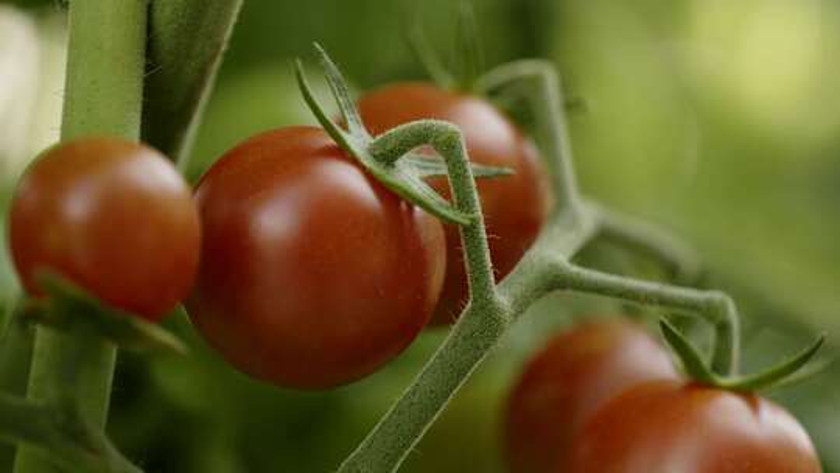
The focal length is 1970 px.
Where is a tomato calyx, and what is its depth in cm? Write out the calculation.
Pixel: (383, 161)
Edge pixels: (296, 75), (473, 220)
Apparent size = √((473 - 296)² + (220 - 75)²) = 229 px
True size ≈ 2.6 cm
Distance = focal length · true size / apparent size = 1970 · 2.6 / 229 = 22.4 cm
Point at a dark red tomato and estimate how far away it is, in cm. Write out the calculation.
Pixel: (310, 262)
Edge pixels: (226, 156), (388, 358)
Apparent size = √((388 - 226)² + (358 - 156)²) = 259 px
True size ≈ 2.9 cm
Distance = focal length · true size / apparent size = 1970 · 2.9 / 259 = 22.1 cm
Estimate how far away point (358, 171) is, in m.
0.221
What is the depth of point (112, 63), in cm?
21.6
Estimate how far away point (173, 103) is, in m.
0.228
